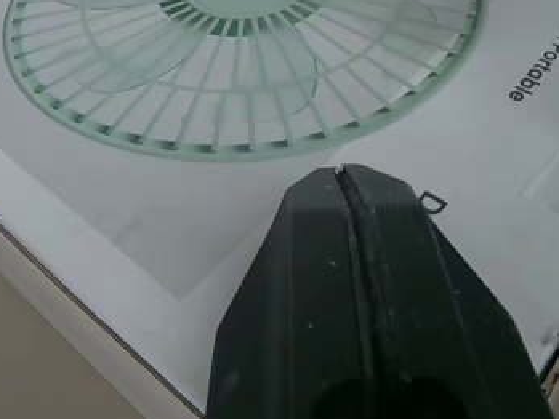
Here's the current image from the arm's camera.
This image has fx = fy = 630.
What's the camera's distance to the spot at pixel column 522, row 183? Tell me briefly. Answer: Maybe 11.1 cm.
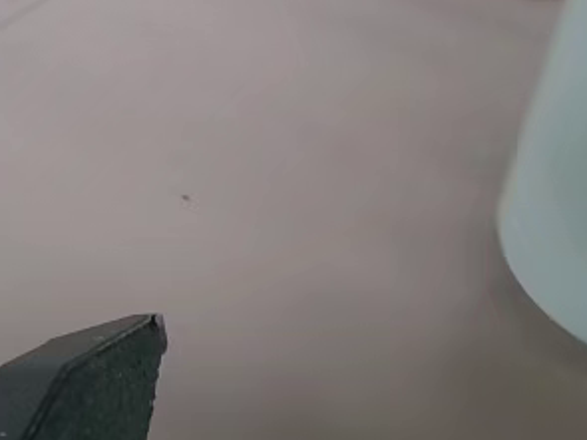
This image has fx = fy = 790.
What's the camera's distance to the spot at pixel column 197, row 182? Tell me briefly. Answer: Maybe 24.1 cm.
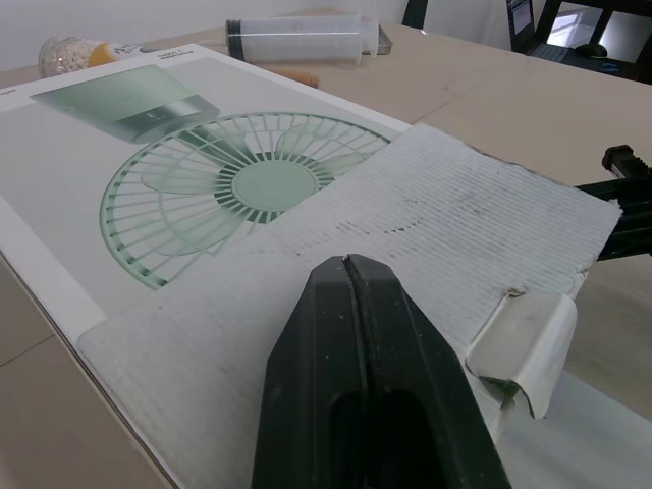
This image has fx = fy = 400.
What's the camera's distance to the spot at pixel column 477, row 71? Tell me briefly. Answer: Maybe 50.2 cm.
